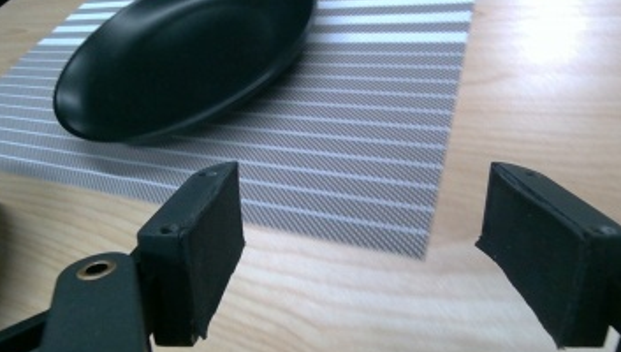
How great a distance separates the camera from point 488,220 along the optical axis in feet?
0.316

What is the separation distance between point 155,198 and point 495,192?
0.204 meters

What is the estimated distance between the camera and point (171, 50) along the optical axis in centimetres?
33.2

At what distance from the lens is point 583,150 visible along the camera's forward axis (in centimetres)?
17.4

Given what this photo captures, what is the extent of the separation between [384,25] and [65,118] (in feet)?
0.776

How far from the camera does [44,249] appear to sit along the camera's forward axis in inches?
9.60

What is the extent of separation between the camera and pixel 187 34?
339mm

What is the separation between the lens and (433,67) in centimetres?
23.6

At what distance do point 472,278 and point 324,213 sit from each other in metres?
0.076

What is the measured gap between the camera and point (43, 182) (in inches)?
11.15

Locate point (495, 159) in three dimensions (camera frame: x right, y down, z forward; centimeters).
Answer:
(9.3, -0.8, 18.6)

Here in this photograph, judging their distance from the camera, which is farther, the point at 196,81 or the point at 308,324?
the point at 196,81

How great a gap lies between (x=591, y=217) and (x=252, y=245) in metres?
0.158

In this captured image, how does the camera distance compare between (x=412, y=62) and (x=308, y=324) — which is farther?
(x=412, y=62)

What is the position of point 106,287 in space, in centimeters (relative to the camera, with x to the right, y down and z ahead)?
(-3.2, 1.8, 6.3)

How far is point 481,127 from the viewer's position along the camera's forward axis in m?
0.199

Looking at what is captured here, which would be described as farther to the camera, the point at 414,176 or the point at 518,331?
the point at 414,176

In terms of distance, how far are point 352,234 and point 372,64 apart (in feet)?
0.413

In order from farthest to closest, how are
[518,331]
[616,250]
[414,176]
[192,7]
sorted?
[192,7] > [414,176] > [518,331] > [616,250]

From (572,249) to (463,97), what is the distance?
6.48 inches

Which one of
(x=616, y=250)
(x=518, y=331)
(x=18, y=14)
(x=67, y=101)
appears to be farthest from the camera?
(x=18, y=14)

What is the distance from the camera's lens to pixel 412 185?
0.629 ft

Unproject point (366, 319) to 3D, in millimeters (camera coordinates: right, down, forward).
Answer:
(24, 60, 162)
